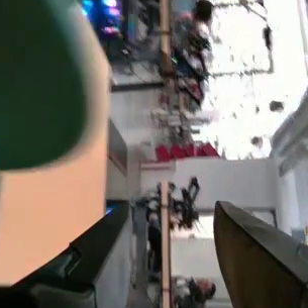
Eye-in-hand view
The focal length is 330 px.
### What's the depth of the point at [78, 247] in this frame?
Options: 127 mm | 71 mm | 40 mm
71 mm

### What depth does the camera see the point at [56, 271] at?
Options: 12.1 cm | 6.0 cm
6.0 cm

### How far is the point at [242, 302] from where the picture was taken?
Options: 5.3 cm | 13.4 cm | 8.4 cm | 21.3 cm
8.4 cm

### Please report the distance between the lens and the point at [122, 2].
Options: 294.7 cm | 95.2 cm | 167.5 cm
294.7 cm

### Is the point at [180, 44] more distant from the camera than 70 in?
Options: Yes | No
Yes

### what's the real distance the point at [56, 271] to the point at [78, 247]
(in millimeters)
10 mm

